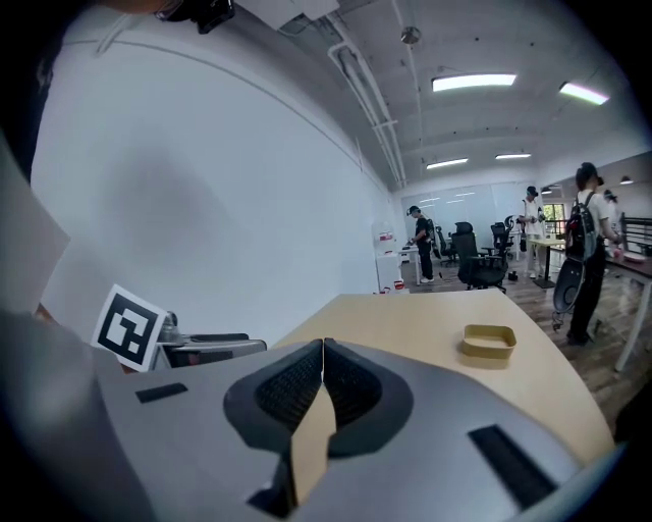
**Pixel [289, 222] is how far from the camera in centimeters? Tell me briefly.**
73.2 cm or so.

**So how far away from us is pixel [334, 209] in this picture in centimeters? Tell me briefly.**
About 114.1 cm.

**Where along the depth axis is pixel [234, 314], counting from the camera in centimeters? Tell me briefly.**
46.0 cm.

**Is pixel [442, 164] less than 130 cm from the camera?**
no

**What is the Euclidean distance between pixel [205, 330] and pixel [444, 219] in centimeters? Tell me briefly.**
About 517.9 cm.

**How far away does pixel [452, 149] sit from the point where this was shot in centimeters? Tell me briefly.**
Depth: 299.5 cm.

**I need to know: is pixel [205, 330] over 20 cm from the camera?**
yes

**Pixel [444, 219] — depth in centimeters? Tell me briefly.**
Maybe 367.9 cm.

